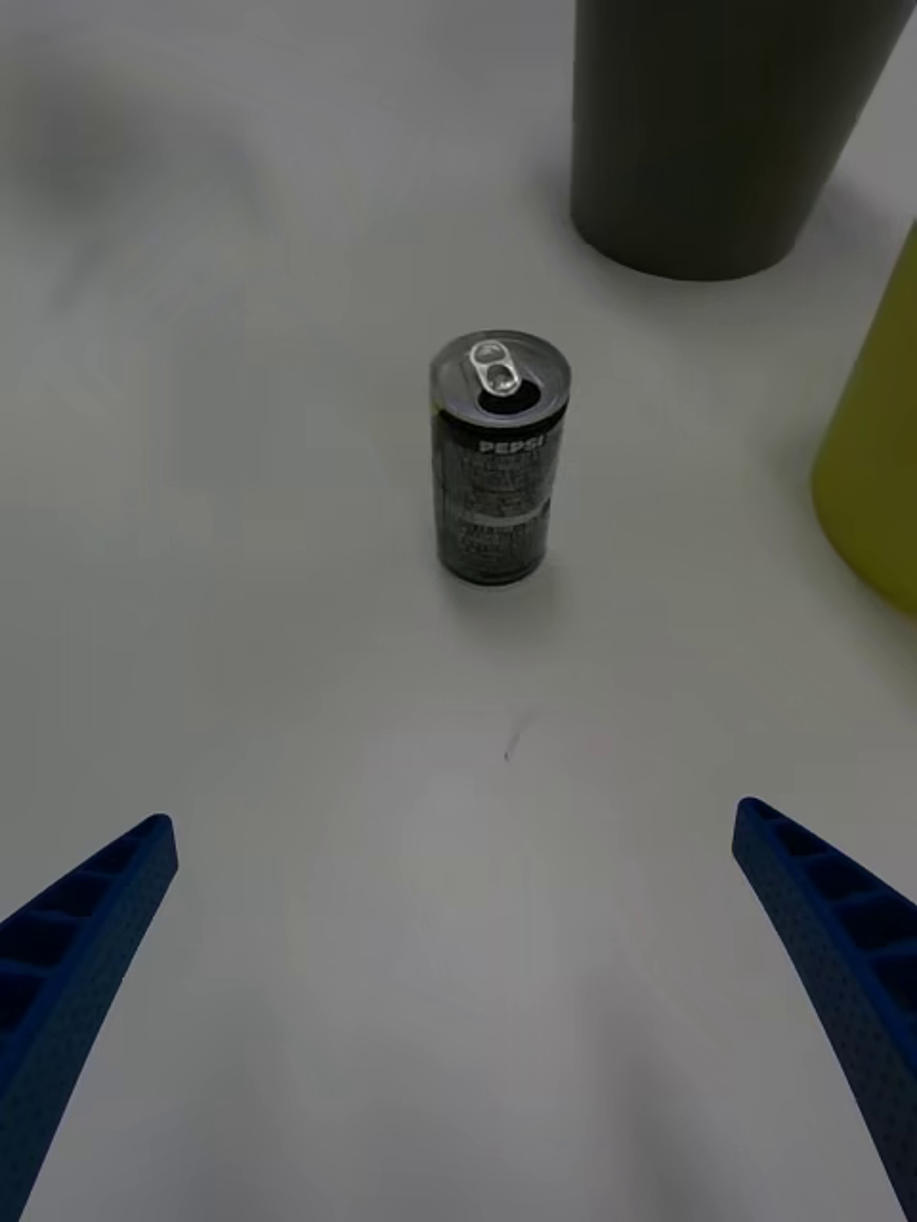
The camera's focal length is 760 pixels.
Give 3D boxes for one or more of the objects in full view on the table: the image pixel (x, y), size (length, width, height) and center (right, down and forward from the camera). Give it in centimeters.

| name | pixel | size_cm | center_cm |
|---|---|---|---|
| black pepsi can | [499, 400] | [4.9, 4.8, 9.9] | [1.3, -5.7, 31.1] |

